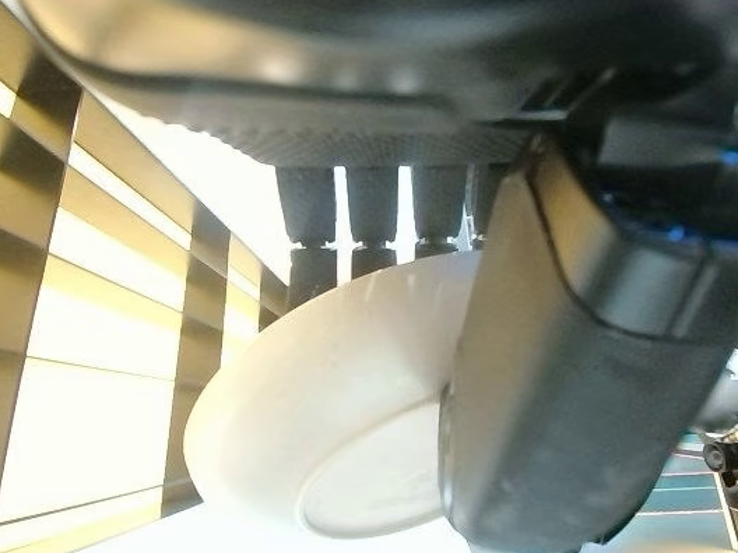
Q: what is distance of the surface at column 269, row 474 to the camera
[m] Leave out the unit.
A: 0.114
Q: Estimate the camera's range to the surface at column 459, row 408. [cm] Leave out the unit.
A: 8.4
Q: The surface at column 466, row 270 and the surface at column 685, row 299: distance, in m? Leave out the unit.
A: 0.045
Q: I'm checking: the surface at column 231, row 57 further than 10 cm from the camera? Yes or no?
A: No
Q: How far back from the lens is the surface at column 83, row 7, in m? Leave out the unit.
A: 0.055
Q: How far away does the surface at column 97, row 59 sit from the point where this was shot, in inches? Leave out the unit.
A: 2.5
